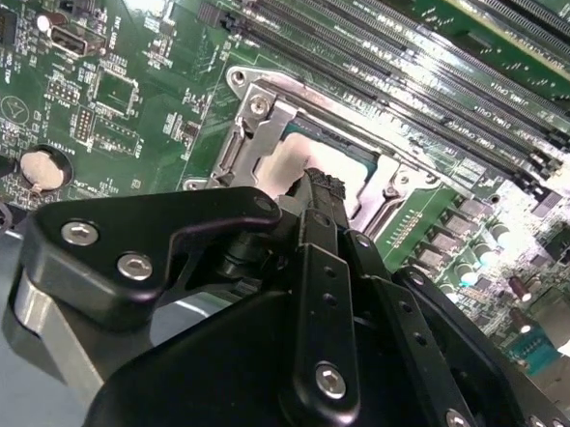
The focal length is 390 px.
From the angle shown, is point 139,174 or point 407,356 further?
point 139,174

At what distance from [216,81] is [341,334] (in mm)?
121

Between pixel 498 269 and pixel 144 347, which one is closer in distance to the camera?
pixel 144 347

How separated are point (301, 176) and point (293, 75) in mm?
41

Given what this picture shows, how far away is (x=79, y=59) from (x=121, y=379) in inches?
5.83

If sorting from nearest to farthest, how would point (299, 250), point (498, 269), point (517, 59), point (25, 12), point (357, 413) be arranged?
point (357, 413)
point (299, 250)
point (517, 59)
point (25, 12)
point (498, 269)

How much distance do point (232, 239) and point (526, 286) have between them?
0.543 ft

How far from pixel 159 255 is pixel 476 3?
5.37 inches

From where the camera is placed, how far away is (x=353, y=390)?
0.063 meters

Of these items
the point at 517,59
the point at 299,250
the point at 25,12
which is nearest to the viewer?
the point at 299,250

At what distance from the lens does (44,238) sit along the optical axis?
0.066 metres

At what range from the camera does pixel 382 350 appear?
0.084 metres

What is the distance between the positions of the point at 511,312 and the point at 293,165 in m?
0.143

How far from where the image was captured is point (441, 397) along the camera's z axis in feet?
0.225

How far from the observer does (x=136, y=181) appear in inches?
7.20

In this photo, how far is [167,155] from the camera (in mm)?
175

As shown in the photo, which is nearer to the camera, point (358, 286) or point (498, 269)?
point (358, 286)

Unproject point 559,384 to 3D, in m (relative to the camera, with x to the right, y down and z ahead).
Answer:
(0.141, 0.088, 0.192)

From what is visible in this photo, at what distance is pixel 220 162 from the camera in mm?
168

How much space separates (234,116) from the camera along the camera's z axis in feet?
0.538

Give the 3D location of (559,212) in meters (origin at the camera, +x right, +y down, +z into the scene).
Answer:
(0.126, -0.001, 0.173)

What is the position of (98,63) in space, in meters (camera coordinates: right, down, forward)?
(-0.077, -0.062, 0.158)

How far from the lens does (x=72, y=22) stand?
147mm
